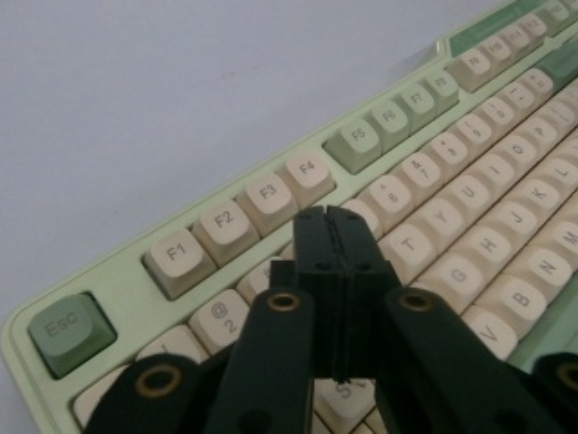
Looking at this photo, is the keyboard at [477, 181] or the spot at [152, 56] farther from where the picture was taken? spot at [152, 56]
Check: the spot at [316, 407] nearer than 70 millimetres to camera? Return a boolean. False
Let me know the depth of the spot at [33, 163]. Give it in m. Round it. 0.19
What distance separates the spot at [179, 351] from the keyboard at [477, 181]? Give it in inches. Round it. 5
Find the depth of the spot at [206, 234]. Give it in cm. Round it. 13
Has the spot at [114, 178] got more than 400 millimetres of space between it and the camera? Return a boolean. False
